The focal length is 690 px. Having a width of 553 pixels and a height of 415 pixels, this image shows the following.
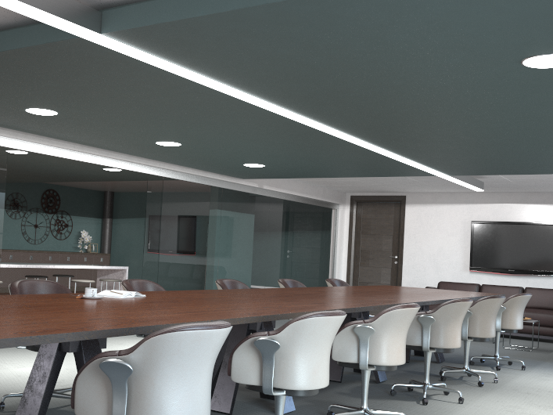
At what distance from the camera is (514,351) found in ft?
27.6

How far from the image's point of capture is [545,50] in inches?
133

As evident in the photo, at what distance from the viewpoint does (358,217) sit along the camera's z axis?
1266 cm

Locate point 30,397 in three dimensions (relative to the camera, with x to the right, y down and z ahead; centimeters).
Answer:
(-109, 84, 299)

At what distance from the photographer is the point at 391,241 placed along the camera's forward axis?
12.3 metres

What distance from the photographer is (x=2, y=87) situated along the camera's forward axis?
15.1 ft

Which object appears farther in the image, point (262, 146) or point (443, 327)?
point (262, 146)

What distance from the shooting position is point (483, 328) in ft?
19.4

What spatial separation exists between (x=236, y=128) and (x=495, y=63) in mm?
2607

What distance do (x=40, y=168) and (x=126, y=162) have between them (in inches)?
95.6

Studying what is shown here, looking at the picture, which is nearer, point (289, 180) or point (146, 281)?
point (146, 281)

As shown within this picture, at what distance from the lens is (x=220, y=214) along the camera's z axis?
9476mm

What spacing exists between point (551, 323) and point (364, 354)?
256 inches

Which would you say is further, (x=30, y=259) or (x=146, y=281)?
(x=30, y=259)

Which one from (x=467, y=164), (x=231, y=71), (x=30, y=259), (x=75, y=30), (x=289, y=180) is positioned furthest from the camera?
(x=30, y=259)

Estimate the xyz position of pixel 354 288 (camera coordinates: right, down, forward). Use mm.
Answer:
(784, 816, 7018)

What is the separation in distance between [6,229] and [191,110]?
374 inches

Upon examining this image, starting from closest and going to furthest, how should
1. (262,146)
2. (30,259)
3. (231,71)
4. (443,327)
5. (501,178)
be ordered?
(231,71) → (443,327) → (262,146) → (501,178) → (30,259)

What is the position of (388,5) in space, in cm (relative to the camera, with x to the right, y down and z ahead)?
(45, -81, 287)

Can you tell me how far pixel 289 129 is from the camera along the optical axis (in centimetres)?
574

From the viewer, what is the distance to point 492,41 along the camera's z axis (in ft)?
10.7

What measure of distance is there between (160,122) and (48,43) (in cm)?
212

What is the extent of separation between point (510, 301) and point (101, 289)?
5739 millimetres
